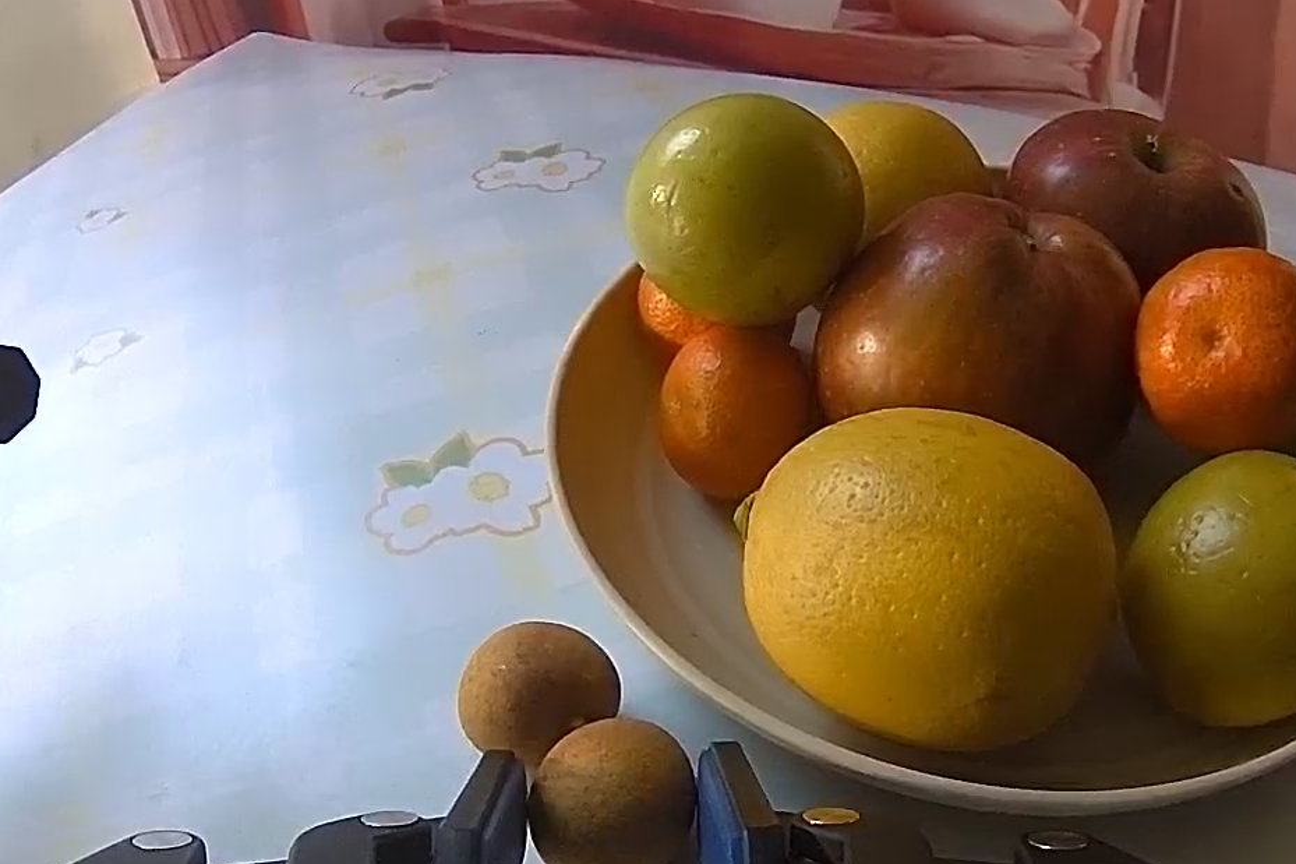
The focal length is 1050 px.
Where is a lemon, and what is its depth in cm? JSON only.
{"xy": [925, 556], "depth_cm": 15.0}
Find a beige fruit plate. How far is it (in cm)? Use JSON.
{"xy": [661, 550], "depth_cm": 21.4}
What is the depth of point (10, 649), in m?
0.238
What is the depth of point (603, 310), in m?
0.250
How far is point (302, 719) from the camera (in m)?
0.213
